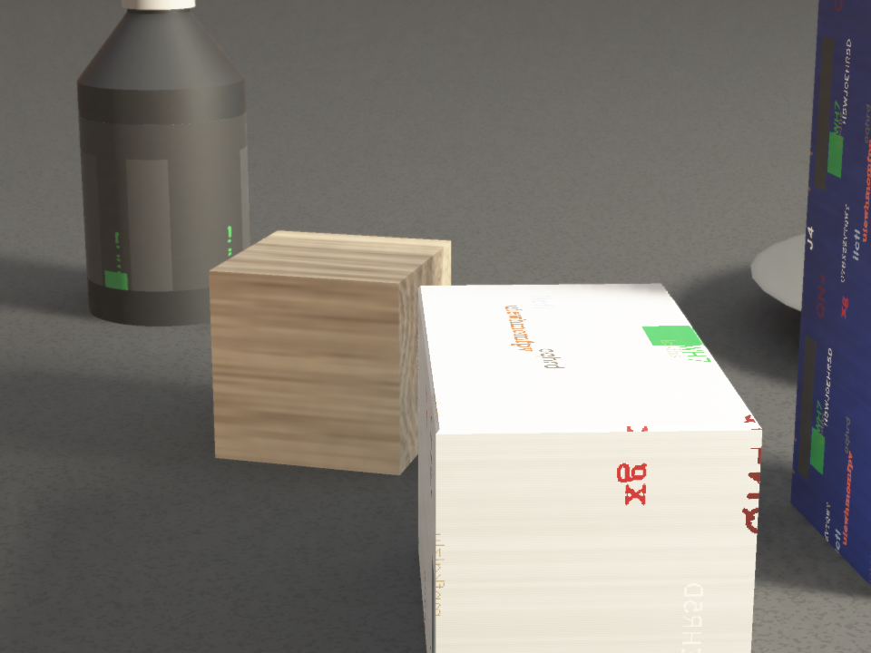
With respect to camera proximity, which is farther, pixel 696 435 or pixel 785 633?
pixel 785 633

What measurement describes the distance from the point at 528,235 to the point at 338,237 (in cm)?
30.7

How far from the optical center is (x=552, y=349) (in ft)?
1.370

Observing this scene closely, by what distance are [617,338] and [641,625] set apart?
8.1 centimetres

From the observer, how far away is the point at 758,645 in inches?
17.32

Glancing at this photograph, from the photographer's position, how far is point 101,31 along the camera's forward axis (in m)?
1.891

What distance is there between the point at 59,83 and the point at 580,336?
112.2cm

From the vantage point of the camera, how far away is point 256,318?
558 mm

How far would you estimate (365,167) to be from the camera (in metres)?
1.092

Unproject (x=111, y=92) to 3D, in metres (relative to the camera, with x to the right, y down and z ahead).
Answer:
(-0.130, -0.094, 0.709)

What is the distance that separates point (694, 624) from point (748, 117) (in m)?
0.960

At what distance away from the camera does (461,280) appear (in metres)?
0.808

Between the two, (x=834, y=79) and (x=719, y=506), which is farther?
(x=834, y=79)

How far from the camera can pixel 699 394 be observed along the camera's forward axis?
384 millimetres

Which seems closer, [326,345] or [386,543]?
[386,543]

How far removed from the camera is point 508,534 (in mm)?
366

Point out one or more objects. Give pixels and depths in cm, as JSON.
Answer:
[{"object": "cube", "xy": [320, 349], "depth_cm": 55.5}]

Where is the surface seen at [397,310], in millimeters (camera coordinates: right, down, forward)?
(-12, -5, 544)
